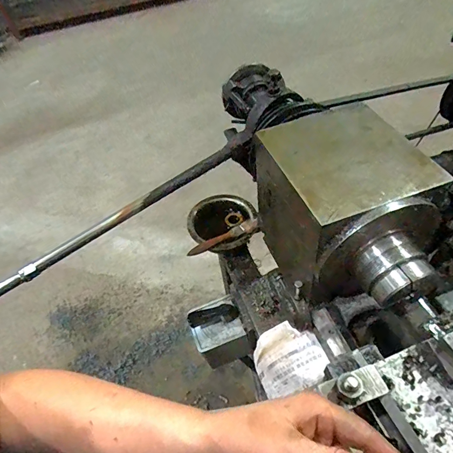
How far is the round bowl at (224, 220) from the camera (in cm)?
68.9
